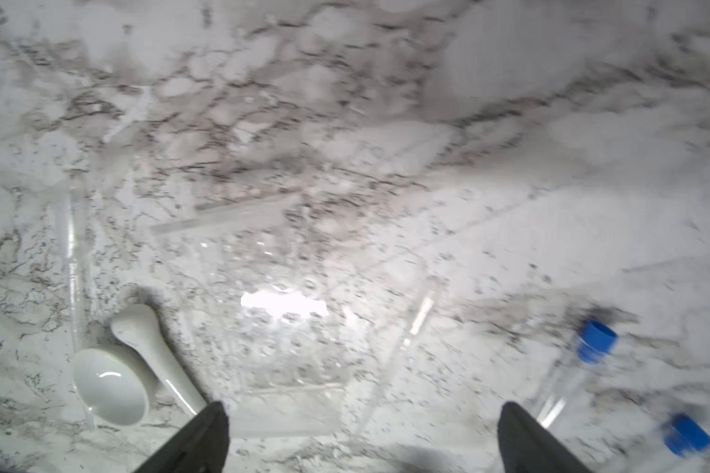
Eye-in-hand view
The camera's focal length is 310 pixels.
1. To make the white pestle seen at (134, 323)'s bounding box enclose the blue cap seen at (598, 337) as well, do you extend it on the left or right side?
right
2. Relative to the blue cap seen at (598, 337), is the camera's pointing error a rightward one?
no
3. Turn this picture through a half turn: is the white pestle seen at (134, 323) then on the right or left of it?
right
